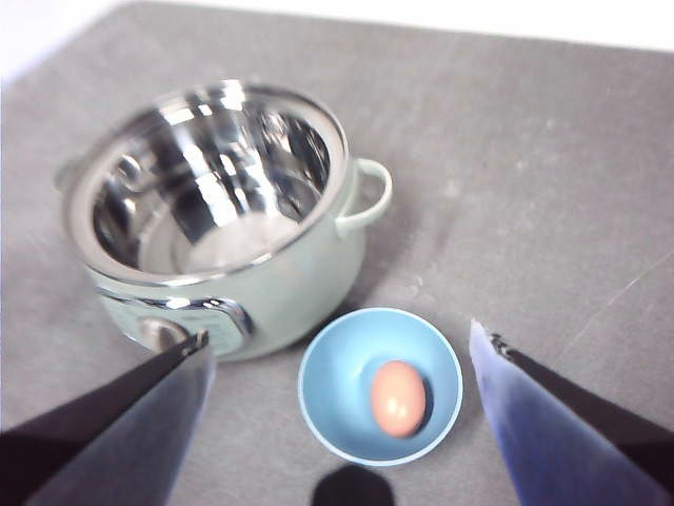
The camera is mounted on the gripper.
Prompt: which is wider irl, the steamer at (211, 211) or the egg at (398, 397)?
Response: the steamer

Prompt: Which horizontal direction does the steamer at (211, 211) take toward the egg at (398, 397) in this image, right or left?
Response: right

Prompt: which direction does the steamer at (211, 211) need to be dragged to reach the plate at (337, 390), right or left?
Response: right

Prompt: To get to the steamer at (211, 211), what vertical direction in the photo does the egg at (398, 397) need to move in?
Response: up

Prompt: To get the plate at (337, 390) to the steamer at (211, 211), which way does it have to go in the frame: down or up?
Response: up

